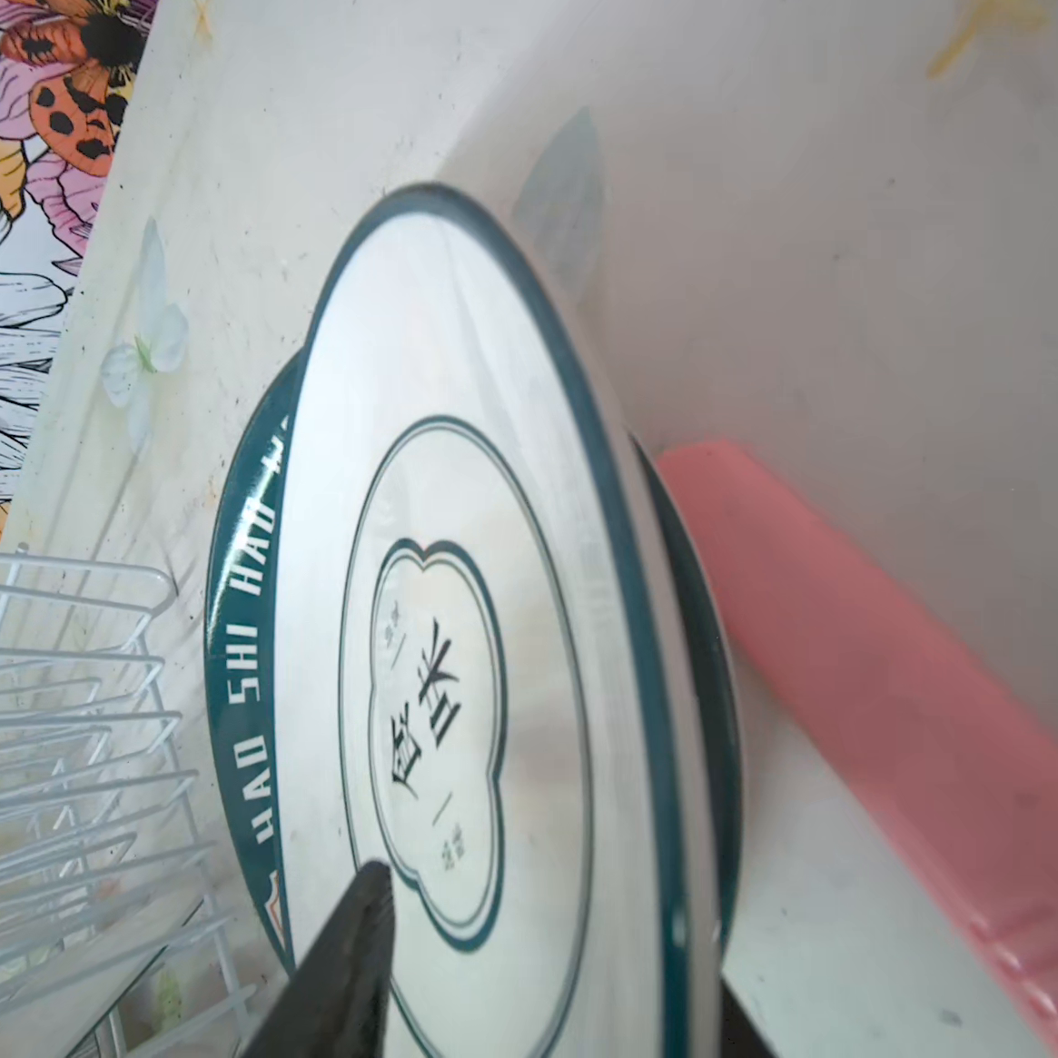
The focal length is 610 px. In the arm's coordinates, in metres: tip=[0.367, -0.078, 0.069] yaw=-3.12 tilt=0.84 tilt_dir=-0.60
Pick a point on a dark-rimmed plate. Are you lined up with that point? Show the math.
Dark-rimmed plate: pixel (467, 675)
Going straight down, the gripper lands at: (661, 782)
Gap right in the picture ≈ -0.038 m
Gap up in the picture ≈ 0.021 m
Picture right, in the arm's axes = (cos(yaw), sin(yaw)) = (cos(-3.12), sin(-3.12)) = (-1.000, -0.022)
Picture up, in the arm's axes = (-sin(yaw), cos(yaw)) = (0.022, -1.000)
Move = gap right * picture right + gap up * picture up = -0.038 * (-1.000, -0.022) + 0.021 * (0.022, -1.000) = (0.038, -0.020) m
New position = tip + move = (0.367, -0.078) + (0.038, -0.020) = (0.405, -0.098) m
Distance to move = sqrt(0.038^2 + (-0.020)^2) = 0.043 m
Lined up (within 0.02 m)? 0.043 >= 0.02, so no
